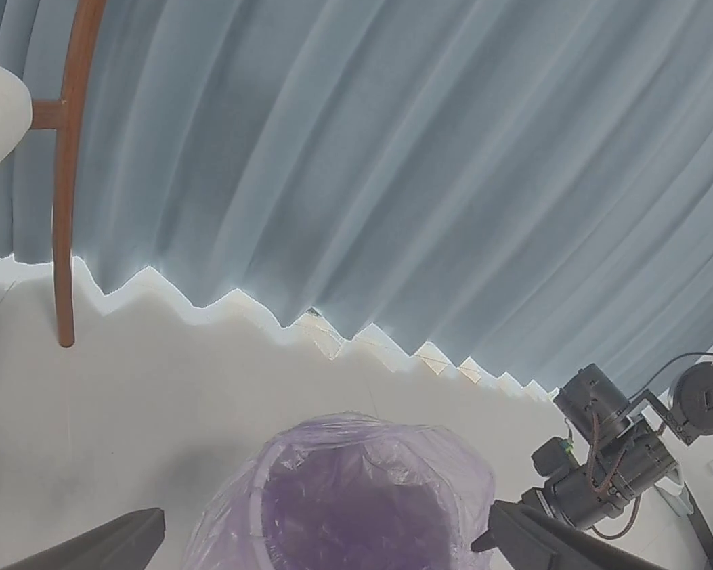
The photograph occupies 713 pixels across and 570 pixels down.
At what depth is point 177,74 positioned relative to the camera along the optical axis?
18.11 inches

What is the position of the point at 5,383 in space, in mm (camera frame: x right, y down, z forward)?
(-525, 130, 358)

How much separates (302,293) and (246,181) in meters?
0.270

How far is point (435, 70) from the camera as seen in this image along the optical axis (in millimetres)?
532

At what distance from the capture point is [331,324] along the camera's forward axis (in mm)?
873

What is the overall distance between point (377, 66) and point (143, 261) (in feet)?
1.923

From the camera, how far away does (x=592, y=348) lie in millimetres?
1259

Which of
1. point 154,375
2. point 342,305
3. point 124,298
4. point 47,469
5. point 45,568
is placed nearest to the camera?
point 45,568

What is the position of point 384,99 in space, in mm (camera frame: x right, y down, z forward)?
(53, -318, 580)

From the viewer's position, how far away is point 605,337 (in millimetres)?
1230

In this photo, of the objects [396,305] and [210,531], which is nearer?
[210,531]

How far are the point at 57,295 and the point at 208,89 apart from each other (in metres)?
0.418

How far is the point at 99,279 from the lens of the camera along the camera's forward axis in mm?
562

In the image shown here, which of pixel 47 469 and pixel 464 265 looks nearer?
pixel 47 469

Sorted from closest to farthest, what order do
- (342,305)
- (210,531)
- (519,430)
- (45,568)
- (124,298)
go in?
(45,568), (210,531), (124,298), (342,305), (519,430)

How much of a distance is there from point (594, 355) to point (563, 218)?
2.507 ft

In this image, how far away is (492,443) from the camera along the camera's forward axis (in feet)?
3.022

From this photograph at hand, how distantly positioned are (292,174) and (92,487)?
633mm

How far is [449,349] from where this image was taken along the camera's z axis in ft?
3.547

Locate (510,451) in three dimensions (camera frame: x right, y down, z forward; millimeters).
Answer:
(473, 482, 944)

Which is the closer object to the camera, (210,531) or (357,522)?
(210,531)

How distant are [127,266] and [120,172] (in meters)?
0.218

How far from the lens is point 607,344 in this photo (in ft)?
4.145
